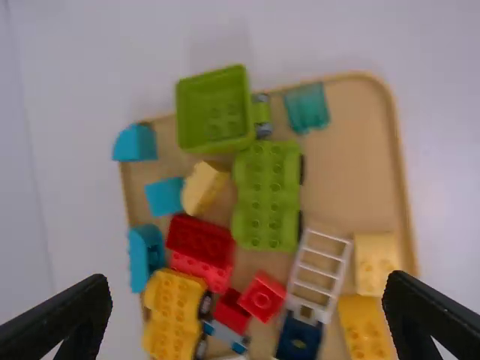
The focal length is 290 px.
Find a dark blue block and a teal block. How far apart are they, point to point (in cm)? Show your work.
Dark blue block: at (299, 340), depth ≈ 22.6 cm
Teal block: at (307, 107), depth ≈ 24.6 cm
Difference across the image ≈ 18.6 cm
Depth difference = 24.6 - 22.6 = 2.0 cm
Total distance = sqrt(difference across the image^2 + depth difference^2) = sqrt(18.6^2 + 2.0^2) = 18.7 cm
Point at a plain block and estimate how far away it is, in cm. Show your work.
Location: (376, 262)
Edges: (377, 234), (379, 297)
Size in pixels = sqrt((379 - 377)^2 + (297 - 234)^2) = 63 px
Physical size ≈ 5.0 cm
Distance = focal length * physical size / size in pixels = 290 * 5.0 / 63 = 23.0 cm
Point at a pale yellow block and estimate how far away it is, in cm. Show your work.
Location: (203, 188)
Edges: (189, 214), (213, 169)
Size in pixels = sqrt((213 - 189)^2 + (214 - 169)^2) = 51 px
Physical size ≈ 4.8 cm
Distance = focal length * physical size / size in pixels = 290 * 4.8 / 51 = 27.3 cm
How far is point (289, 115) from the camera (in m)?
0.249
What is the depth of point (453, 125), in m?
0.234
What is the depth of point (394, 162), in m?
0.244
